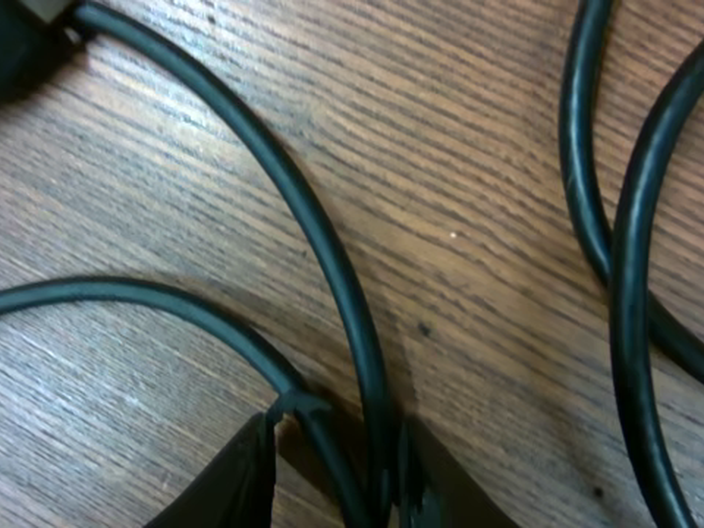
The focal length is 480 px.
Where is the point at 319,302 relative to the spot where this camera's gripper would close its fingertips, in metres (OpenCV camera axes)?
(-0.004, -0.027, 0.005)

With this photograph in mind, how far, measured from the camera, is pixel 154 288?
3.97 inches

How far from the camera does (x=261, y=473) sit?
3.10 inches

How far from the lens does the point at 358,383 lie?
3.91 inches

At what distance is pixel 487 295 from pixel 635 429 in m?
0.034

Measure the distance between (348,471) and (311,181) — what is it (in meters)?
0.060

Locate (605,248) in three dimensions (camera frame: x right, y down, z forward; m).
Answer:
(0.046, -0.003, 0.087)

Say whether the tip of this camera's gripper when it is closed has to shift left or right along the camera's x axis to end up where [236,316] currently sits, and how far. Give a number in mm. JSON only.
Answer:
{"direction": "left", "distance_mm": 22}

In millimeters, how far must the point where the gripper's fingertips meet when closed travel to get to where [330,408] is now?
6

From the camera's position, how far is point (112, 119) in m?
0.102

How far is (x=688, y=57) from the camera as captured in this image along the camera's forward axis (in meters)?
0.082

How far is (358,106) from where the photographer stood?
0.319ft

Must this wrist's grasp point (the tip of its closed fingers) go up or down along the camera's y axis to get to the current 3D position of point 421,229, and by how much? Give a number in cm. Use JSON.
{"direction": "up", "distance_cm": 4.2}

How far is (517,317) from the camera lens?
0.096m

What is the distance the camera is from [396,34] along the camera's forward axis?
9.6 cm

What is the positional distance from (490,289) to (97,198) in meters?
0.087

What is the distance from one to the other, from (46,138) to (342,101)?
67 millimetres

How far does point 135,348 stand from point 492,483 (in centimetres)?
8.1

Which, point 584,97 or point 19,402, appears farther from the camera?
point 19,402

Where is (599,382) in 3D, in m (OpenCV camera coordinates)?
(0.049, 0.023, 0.095)

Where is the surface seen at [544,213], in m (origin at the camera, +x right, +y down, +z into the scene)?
(0.038, -0.010, 0.094)

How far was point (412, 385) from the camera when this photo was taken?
9.8 centimetres

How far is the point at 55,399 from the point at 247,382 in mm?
46
